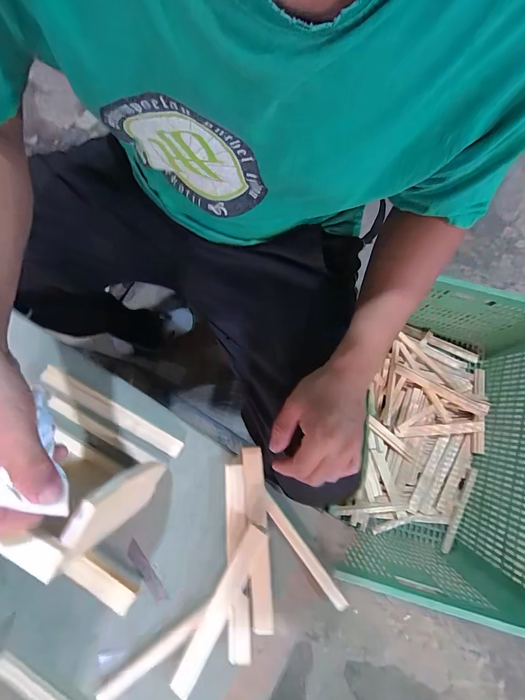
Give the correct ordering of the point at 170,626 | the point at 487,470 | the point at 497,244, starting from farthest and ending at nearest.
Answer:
the point at 497,244 → the point at 487,470 → the point at 170,626

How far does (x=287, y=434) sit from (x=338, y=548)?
202mm

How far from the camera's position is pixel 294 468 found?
0.346 metres

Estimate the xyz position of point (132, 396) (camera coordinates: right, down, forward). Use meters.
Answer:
(-0.191, 0.069, 0.485)

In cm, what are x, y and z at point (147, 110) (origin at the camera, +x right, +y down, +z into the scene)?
(-9.2, -19.1, 26.3)

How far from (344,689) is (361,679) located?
0.054 m

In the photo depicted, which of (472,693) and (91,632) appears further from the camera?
(472,693)

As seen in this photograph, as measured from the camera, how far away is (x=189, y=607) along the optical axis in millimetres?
428

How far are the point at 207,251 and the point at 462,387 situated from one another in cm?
75.0

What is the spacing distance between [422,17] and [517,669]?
1273mm

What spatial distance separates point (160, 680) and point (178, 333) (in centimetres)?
75.0

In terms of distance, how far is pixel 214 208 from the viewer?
15.13 inches

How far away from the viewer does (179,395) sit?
91.8 cm

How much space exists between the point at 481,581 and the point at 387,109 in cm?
90.6

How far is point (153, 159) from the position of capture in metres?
0.352

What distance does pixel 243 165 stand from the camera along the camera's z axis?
0.960 ft

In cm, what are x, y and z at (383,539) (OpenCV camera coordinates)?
(30.5, 47.9, 83.3)

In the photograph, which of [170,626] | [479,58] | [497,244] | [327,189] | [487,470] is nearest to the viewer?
[479,58]

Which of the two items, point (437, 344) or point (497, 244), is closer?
point (437, 344)

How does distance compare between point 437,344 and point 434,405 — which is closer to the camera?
point 434,405

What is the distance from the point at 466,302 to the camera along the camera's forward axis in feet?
2.537

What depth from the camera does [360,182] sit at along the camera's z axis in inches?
11.21

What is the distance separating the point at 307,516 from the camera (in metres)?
0.450
